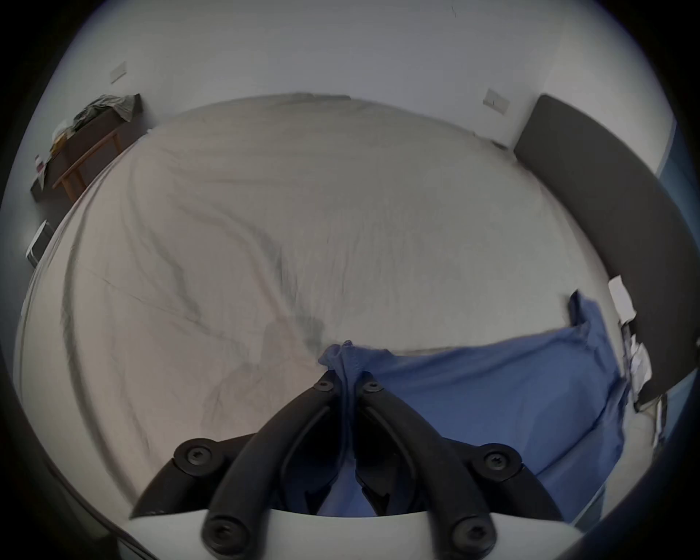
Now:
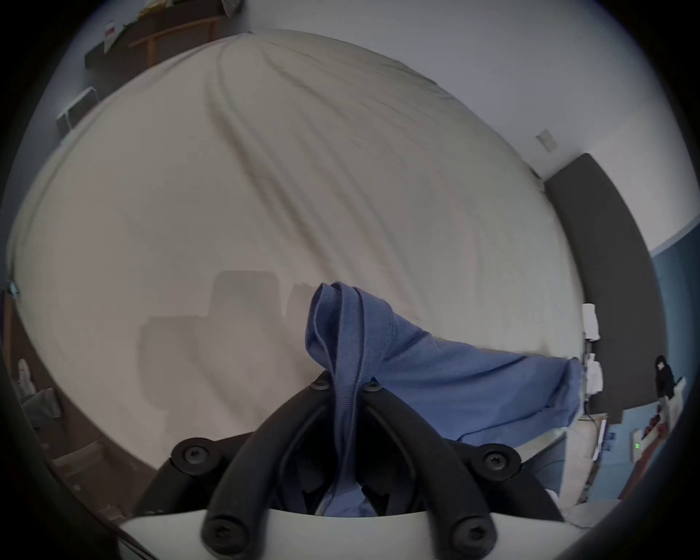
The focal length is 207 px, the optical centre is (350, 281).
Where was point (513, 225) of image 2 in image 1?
[474, 277]
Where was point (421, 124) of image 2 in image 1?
[271, 184]
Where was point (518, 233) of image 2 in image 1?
[487, 285]
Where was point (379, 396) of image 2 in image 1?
on the gripper
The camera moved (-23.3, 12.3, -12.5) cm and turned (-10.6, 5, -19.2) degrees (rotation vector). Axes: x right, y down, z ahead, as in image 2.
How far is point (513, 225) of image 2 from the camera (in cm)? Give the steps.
Same point in image 1: (474, 277)
Lens distortion: too large to triangulate
Depth: about 35.9 cm
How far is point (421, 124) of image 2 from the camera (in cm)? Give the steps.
Same point in image 1: (271, 184)
Lens distortion: too large to triangulate
Depth: about 35.3 cm
